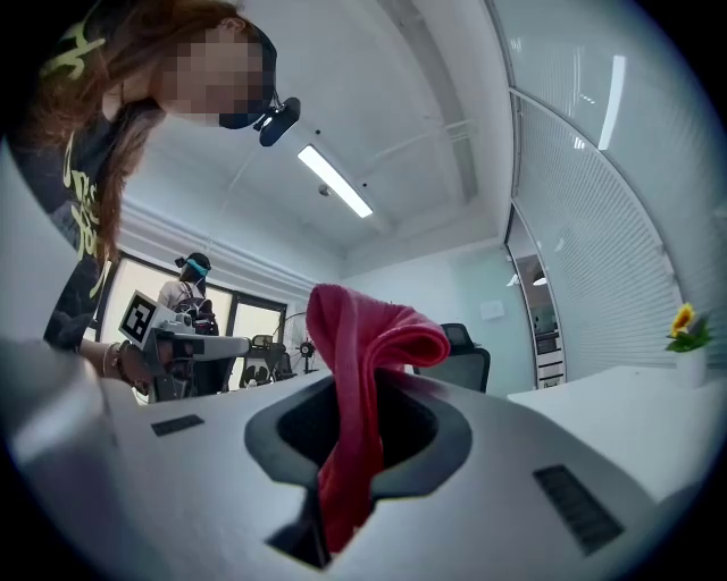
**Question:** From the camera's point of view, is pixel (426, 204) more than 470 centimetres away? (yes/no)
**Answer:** no

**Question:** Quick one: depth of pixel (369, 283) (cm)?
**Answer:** approximately 324.9 centimetres

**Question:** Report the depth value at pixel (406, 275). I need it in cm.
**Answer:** approximately 286.3 centimetres

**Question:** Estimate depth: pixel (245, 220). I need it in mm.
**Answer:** approximately 2206 millimetres

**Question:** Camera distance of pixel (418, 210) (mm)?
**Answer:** approximately 3061 millimetres

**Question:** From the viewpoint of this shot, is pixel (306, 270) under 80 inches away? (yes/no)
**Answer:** no

